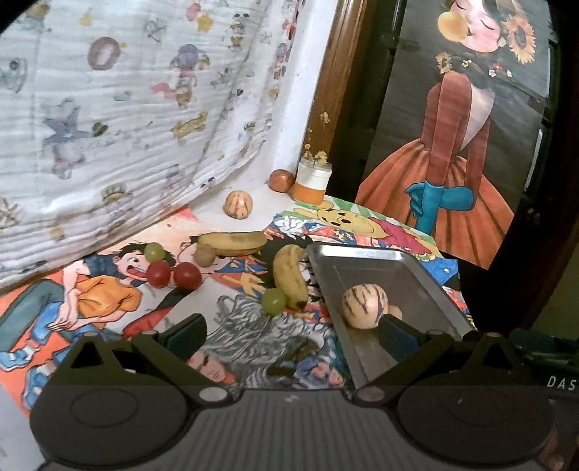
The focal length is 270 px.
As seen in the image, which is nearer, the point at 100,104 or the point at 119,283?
the point at 100,104

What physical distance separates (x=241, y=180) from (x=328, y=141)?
263mm

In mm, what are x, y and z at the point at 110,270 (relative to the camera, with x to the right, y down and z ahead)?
(-208, 23, 259)

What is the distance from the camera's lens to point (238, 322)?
25.2 cm

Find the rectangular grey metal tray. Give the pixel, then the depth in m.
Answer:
(415, 270), 0.427 m

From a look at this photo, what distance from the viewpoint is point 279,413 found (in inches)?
2.07

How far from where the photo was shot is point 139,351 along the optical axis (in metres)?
0.075

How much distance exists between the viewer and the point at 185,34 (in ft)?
0.728

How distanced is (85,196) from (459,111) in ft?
3.263

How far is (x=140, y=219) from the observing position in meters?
0.308

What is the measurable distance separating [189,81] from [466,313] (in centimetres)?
52.8

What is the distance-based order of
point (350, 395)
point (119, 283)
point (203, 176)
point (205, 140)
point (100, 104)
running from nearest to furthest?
point (350, 395), point (100, 104), point (119, 283), point (205, 140), point (203, 176)

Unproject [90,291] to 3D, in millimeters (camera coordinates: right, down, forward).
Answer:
(-209, 42, 220)

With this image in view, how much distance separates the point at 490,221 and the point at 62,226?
43.88 inches

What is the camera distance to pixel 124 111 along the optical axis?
0.209 metres

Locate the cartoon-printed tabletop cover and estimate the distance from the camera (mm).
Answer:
[254, 325], 254 mm

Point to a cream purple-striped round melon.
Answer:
(365, 306)

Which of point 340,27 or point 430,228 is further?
point 430,228

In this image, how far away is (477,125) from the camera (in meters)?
0.675

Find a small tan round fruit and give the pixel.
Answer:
[397, 311]

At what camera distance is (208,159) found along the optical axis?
1.357 ft
